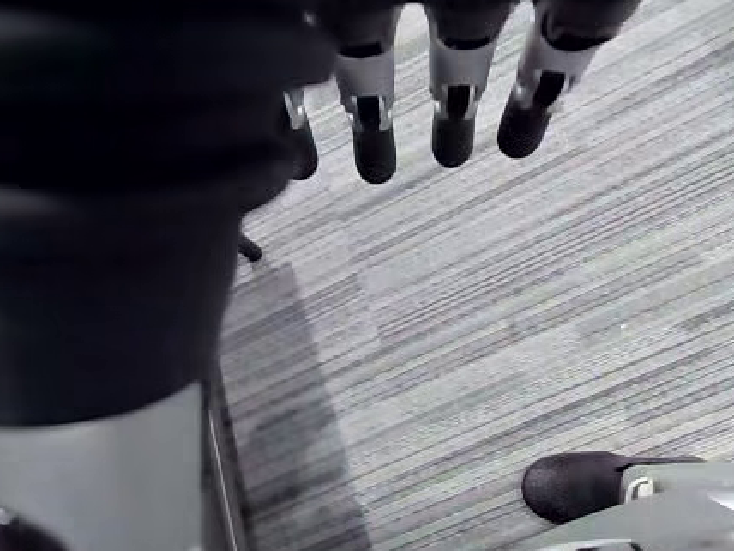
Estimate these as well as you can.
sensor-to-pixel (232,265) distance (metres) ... 0.068
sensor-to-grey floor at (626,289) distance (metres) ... 0.575
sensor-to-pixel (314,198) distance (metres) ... 0.801
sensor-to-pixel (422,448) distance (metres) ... 0.611
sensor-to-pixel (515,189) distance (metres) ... 0.670
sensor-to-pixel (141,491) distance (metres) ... 0.066
